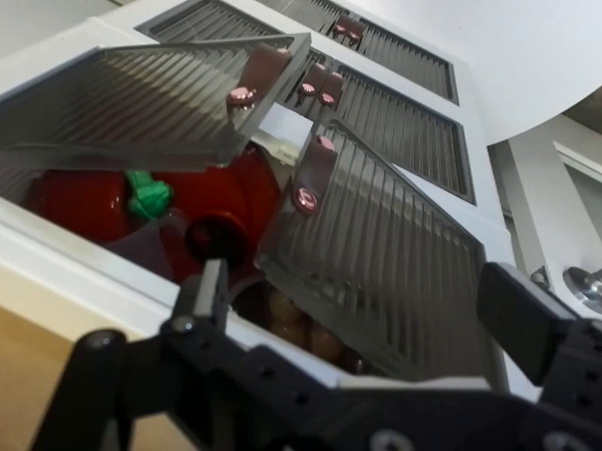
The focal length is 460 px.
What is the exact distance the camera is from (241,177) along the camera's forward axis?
46.7 centimetres

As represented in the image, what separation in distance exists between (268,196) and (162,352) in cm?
36.0

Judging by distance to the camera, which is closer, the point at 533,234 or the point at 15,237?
the point at 15,237

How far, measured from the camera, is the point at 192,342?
108mm

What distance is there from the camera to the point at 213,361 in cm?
9.9

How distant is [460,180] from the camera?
1.689 ft

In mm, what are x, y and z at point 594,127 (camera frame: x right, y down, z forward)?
(1065, -358, 1775)

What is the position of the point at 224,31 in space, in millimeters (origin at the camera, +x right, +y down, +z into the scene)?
(-99, -249, 584)

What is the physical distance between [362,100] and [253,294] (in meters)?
0.274

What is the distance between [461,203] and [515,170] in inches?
28.88

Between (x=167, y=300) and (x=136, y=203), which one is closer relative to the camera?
(x=167, y=300)

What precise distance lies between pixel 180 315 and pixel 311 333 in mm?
423

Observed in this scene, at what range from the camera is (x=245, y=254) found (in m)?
0.503

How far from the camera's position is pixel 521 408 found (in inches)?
3.69

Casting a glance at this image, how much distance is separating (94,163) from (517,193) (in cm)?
99.4

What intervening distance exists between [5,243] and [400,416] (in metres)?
0.216

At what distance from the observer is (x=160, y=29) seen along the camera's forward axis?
1.632ft

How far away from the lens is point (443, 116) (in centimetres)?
63.3

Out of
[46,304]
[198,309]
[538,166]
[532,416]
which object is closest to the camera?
[532,416]

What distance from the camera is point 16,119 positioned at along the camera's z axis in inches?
11.02

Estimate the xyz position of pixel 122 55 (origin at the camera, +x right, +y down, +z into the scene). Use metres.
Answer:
(-0.155, -0.148, 0.388)

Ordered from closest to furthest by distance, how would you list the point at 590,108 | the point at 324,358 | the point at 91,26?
the point at 91,26 < the point at 324,358 < the point at 590,108

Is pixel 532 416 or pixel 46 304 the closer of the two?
pixel 532 416
